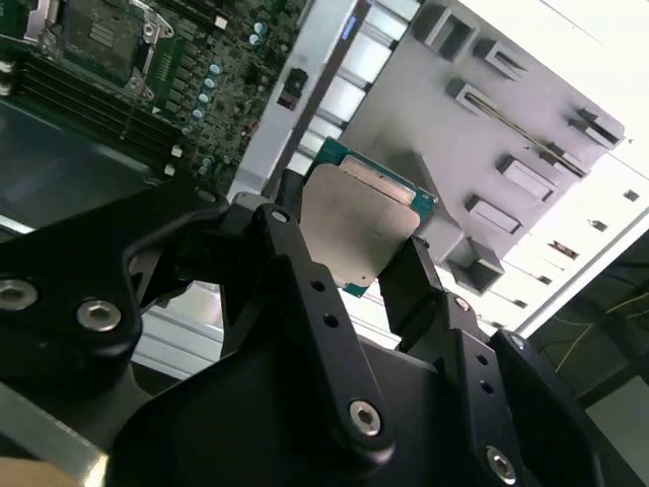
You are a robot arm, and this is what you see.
1. Could you estimate how far point (70, 162) is from the camera?
Close to 33.0 cm.
2. Could you estimate how far point (407, 363) is from the camera?
Close to 9.1 cm.
3. Could you estimate how far point (167, 50) is from the camera?
Close to 32.8 cm.
4. Could you estimate how far point (549, 22) is from the camera?
Close to 32.2 cm.
